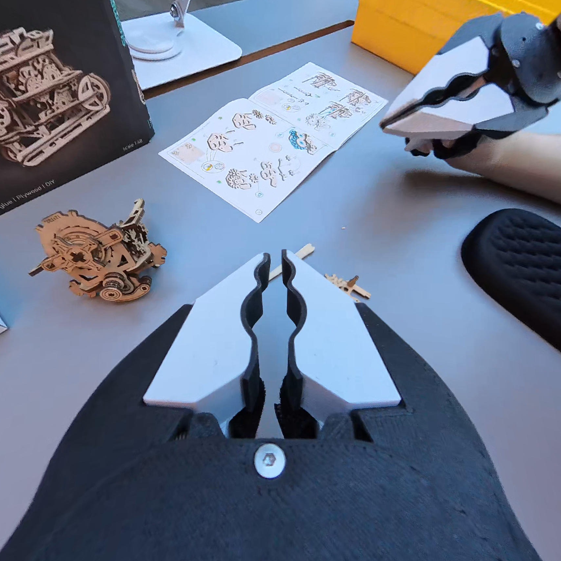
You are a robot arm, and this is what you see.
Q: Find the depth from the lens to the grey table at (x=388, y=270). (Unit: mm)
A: 252
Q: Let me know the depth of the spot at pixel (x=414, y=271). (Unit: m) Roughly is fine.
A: 0.25
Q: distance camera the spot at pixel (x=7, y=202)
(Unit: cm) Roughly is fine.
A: 22
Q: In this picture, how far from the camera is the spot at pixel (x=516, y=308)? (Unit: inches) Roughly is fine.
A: 9
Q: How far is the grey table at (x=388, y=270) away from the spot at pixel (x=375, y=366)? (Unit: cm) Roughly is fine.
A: 20
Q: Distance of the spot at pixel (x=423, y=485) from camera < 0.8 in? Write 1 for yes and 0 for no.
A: 0
